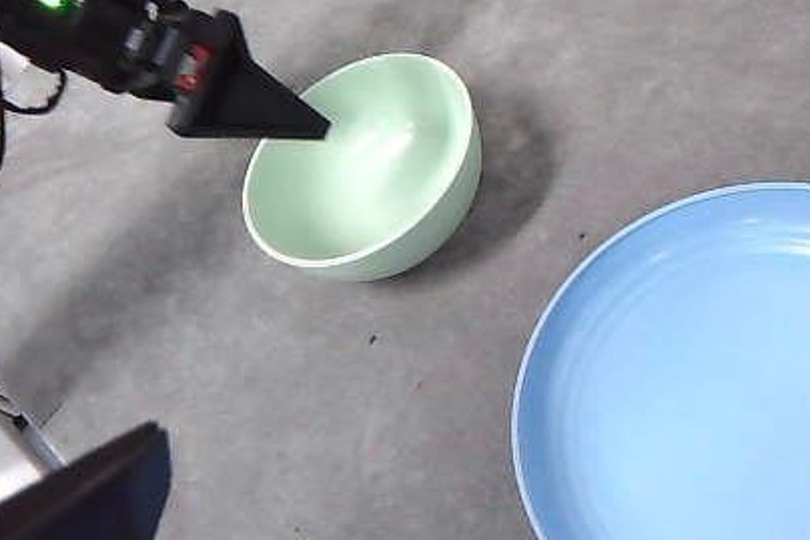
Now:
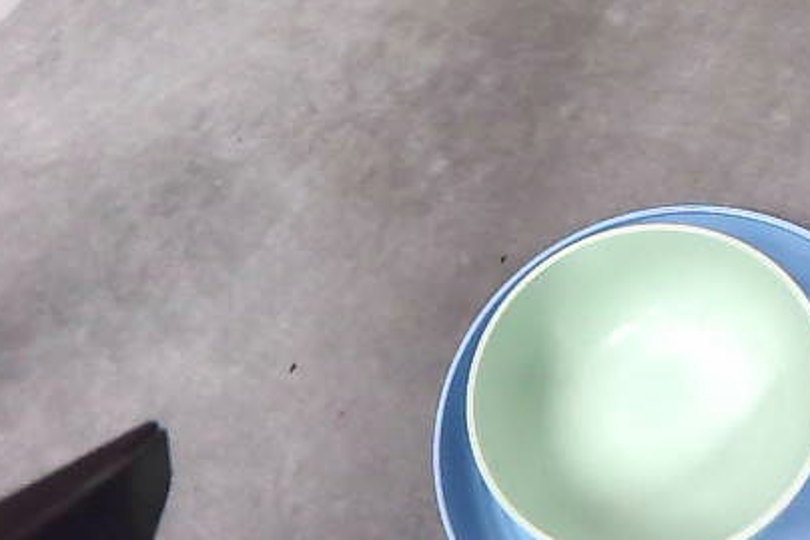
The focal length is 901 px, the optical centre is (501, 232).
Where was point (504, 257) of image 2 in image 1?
[583, 234]
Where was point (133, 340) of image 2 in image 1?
[219, 309]
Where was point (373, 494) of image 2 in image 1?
[451, 466]
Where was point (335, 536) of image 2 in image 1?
[413, 506]
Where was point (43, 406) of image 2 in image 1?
[134, 370]
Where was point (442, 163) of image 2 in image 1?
[521, 139]
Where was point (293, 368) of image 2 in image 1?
[373, 339]
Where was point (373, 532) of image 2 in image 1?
[450, 503]
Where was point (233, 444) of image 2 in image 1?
[314, 412]
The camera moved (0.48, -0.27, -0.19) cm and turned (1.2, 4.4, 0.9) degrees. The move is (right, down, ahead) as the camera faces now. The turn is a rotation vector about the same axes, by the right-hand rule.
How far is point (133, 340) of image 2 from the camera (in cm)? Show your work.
In image 1: (219, 309)
Lens distortion: small
With the camera's turn undone = (219, 309) rotated by (-1.2, -4.4, -0.9) degrees = (142, 336)
Disparity in x = 142 - 133 = 9 px, too small to triangulate
Estimated depth ~ 50.8 cm
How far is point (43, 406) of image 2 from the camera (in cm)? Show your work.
In image 1: (134, 370)
Lens distortion: small
With the camera's turn undone = (134, 370) rotated by (-1.2, -4.4, -0.9) degrees = (52, 401)
Disparity in x = 52 - 43 = 9 px, too small to triangulate
Estimated depth ~ 50.4 cm
